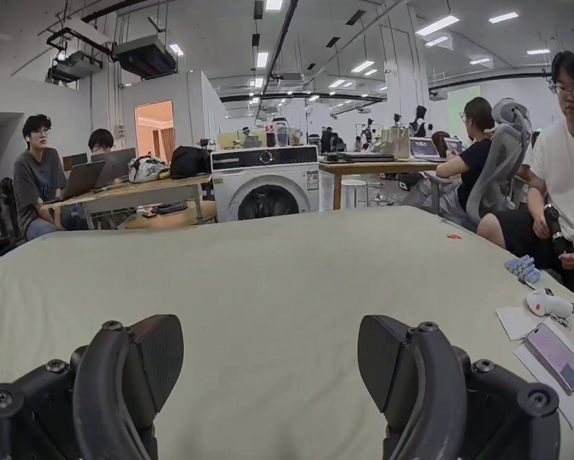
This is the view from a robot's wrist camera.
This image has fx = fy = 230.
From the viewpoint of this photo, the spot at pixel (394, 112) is 5.3 metres away.
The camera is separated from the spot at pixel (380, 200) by 3.2 metres.
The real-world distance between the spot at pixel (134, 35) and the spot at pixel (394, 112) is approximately 7.5 metres.
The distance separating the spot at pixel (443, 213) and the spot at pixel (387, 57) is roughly 6.2 metres.
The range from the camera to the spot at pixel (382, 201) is 3.1 metres.
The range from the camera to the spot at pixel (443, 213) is 1.3 metres.
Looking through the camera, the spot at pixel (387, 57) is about 4.9 metres away.
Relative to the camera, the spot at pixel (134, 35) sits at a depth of 3.7 metres.
